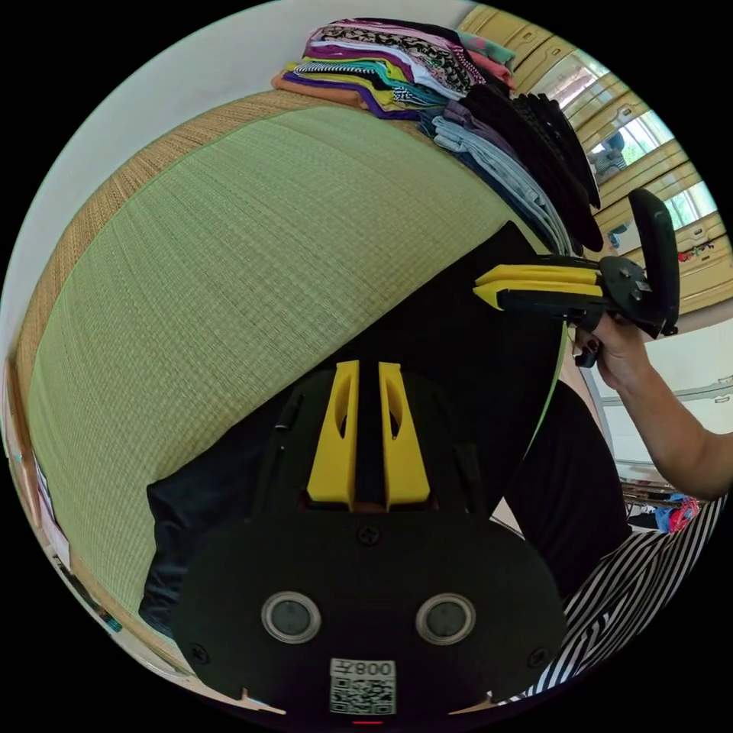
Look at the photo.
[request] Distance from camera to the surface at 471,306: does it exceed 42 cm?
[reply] no
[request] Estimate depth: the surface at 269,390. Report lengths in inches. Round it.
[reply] roughly 7 in
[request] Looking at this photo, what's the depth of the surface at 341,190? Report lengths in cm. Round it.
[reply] roughly 22 cm
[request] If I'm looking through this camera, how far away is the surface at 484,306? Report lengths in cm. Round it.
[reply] roughly 23 cm
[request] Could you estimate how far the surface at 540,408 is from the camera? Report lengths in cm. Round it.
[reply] roughly 23 cm
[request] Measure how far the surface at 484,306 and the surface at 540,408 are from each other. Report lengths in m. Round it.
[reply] roughly 0.15 m
